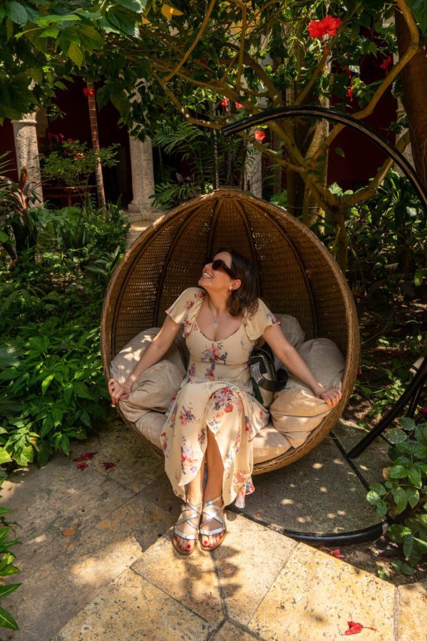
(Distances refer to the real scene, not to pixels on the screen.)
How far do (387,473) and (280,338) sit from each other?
80 centimetres

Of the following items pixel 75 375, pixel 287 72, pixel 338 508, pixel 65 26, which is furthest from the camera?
pixel 287 72

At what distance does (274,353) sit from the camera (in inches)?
115

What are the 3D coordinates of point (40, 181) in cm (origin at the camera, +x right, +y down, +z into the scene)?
(-249, -200, 750)

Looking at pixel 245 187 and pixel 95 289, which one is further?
pixel 245 187

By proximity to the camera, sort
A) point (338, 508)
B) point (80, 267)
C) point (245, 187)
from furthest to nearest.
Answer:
1. point (245, 187)
2. point (80, 267)
3. point (338, 508)

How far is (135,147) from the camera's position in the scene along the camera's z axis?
375 inches

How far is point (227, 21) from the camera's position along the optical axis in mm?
3729

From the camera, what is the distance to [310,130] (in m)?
4.13

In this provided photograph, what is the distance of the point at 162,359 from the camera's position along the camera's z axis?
2964mm

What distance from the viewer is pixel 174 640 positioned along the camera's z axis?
1706mm

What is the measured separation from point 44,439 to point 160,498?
2.53ft

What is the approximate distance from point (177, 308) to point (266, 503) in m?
1.04

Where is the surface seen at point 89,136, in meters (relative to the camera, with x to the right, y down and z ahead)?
(-2.80, -4.16, 11.76)

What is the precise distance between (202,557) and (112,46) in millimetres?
3104

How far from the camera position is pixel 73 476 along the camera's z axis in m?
2.75

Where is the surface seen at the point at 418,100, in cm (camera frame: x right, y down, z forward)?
(116, -124, 290)

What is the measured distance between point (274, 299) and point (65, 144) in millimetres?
5867

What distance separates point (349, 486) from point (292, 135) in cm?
246

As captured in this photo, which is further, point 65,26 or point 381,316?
point 381,316

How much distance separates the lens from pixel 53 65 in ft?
10.2

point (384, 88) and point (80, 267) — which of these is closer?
point (384, 88)

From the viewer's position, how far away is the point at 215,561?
2022mm
